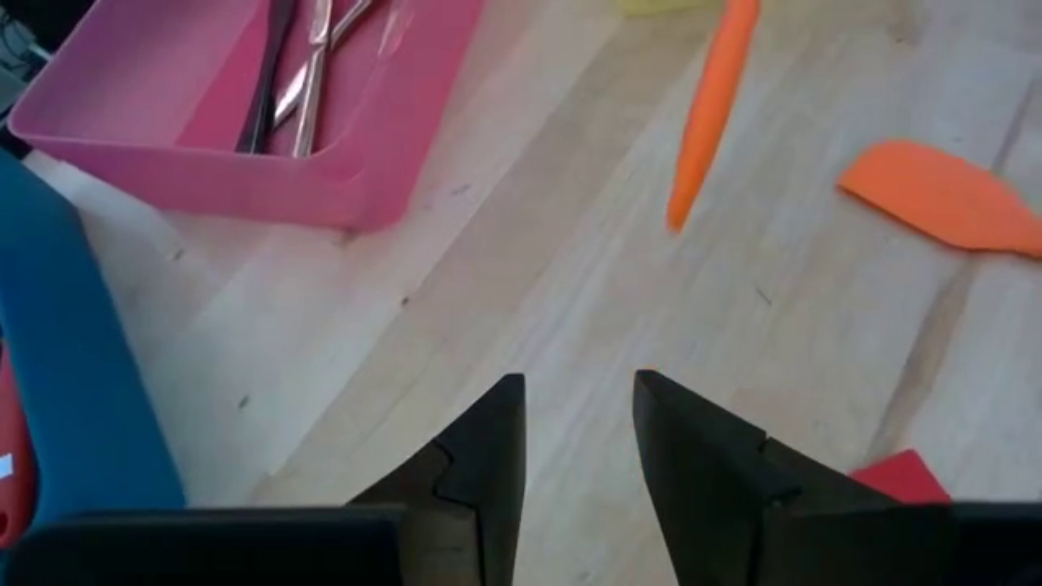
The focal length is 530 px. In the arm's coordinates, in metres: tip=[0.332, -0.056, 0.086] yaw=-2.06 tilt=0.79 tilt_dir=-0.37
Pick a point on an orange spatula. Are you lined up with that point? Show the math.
Orange spatula: pixel (914, 179)
Spot straight below the gripper: (586, 458)
Error right in the image ≈ 0.142 m
Error up in the image ≈ 0.107 m
Image right, in the arm's axes = (cos(yaw), sin(yaw)) = (cos(-2.06), sin(-2.06)) = (-0.470, -0.883)
Image up, in the arm's axes = (-sin(yaw), cos(yaw)) = (0.883, -0.470)
Move = error right × image right + error up × image up = 0.142 × (-0.470, -0.883) + 0.107 × (0.883, -0.470) = (0.028, -0.176) m
Target = tip + move = (0.332, -0.056) + (0.028, -0.176) = (0.360, -0.232) m
Length of the move = √(0.028² + (-0.176)²) = 0.178 m
Lined up (within 0.02 m)? 0.178 ≥ 0.02, so no
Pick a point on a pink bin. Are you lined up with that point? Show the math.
Pink bin: pixel (132, 108)
Spot straight below the gripper: (586, 458)
Error right in the image ≈ -0.246 m
Error up in the image ≈ 0.194 m
Image right, in the arm's axes = (cos(yaw), sin(yaw)) = (cos(-2.06), sin(-2.06)) = (-0.470, -0.883)
Image up, in the arm's axes = (-sin(yaw), cos(yaw)) = (0.883, -0.470)
Move = error right × image right + error up × image up = -0.246 × (-0.470, -0.883) + 0.194 × (0.883, -0.470) = (0.287, 0.126) m
Target = tip + move = (0.332, -0.056) + (0.287, 0.126) = (0.619, 0.070) m
Length of the move = √(0.287² + 0.126²) = 0.313 m
Lined up (within 0.02 m)? 0.313 ≥ 0.02, so no
